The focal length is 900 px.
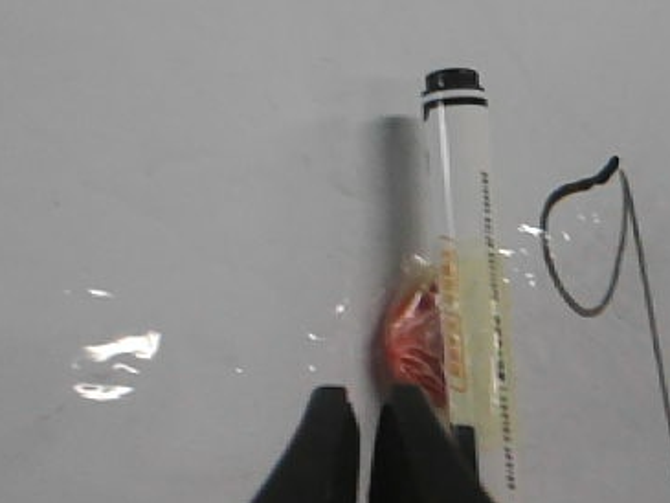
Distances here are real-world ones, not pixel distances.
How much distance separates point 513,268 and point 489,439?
0.056 metres

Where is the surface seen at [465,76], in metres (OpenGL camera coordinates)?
(0.031, 0.041, -0.210)

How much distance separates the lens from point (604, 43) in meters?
0.268

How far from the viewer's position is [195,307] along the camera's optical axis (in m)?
0.200

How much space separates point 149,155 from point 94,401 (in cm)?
5.2

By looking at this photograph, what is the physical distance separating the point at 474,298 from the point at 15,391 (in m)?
0.099

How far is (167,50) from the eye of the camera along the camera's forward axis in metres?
0.198

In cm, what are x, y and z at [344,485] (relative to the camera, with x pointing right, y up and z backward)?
(0.1, -2.3, -9.0)

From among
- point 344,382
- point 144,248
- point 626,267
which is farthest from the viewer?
point 626,267

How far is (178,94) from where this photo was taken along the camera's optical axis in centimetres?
19.9

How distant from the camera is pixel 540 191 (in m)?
0.253

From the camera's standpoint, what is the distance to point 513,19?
249 millimetres

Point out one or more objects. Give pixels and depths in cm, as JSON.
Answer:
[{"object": "marker", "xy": [467, 289], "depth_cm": 20.7}]

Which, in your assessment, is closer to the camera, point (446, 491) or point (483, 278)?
point (446, 491)

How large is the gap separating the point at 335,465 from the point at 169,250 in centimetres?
11.3

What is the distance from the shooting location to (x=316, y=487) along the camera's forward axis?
0.088 m

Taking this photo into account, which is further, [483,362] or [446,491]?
[483,362]

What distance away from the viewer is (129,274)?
0.193 m
